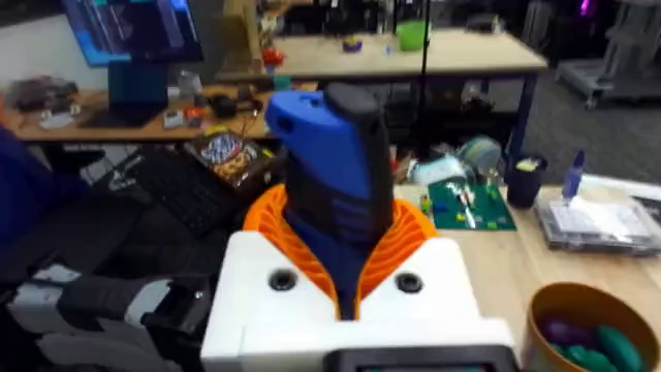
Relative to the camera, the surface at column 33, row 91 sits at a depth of 190 cm.
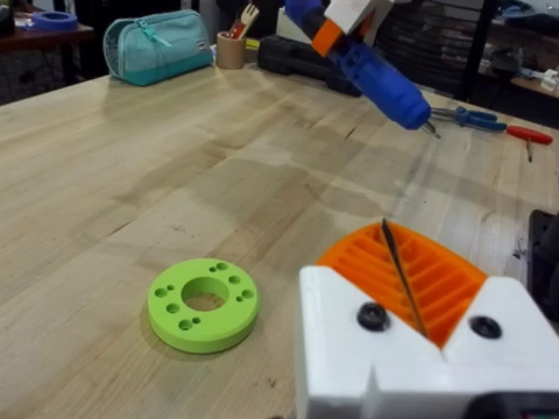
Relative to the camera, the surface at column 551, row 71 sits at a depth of 147 cm.
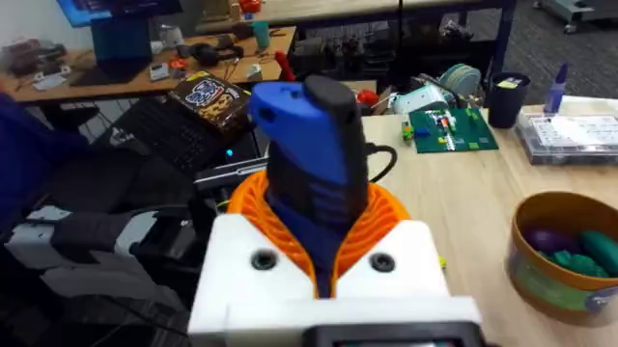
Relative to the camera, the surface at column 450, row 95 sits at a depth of 97 cm.
